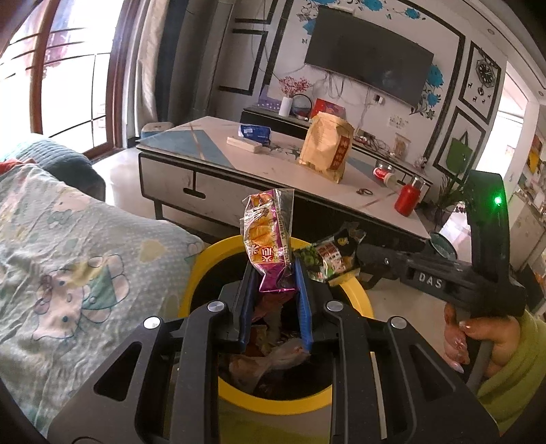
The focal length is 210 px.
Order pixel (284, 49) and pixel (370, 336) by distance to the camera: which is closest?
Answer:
Pixel (370, 336)
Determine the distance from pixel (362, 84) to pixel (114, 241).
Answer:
2.30 m
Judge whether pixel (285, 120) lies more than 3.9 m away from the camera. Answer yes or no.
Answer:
No
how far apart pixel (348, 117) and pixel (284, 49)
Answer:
1.01 m
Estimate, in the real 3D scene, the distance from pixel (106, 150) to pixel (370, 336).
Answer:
2.25 m
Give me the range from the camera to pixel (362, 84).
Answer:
1.68 m
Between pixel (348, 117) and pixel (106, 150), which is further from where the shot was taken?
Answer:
Pixel (348, 117)
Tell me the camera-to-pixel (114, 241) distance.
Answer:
0.18 m
